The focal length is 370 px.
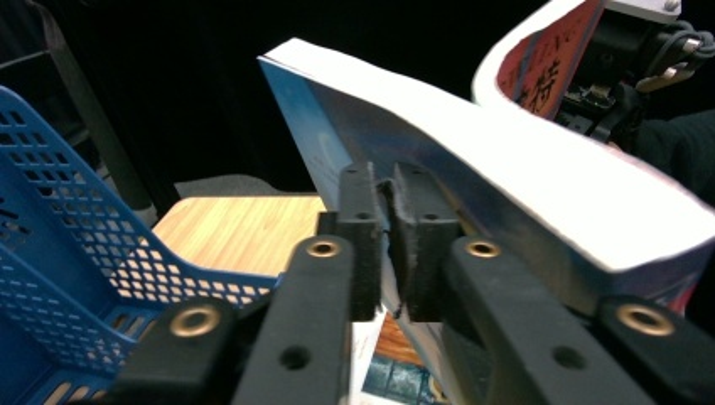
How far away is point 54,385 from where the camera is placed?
36.6 cm

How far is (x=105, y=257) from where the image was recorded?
385 mm

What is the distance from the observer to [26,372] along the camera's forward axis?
0.35 meters

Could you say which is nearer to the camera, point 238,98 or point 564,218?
point 564,218

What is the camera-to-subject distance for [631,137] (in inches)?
8.85

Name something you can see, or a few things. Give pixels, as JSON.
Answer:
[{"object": "blue back cover", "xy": [338, 144]}]

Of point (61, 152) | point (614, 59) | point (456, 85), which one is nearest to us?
point (614, 59)

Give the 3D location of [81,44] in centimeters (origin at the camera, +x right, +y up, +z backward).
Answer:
(-84.4, 48.4, -111.0)

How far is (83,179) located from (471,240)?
35.2 centimetres

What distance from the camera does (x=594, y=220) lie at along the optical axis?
0.09m

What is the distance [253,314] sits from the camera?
0.228 feet

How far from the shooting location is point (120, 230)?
13.62 inches

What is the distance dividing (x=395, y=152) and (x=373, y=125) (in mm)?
12

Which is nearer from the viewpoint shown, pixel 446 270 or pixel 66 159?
pixel 446 270

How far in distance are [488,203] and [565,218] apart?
21 mm

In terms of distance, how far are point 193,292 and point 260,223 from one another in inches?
6.91

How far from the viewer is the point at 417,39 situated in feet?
3.53

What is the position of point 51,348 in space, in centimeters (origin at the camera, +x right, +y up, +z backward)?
(-30.0, -14.2, -35.6)
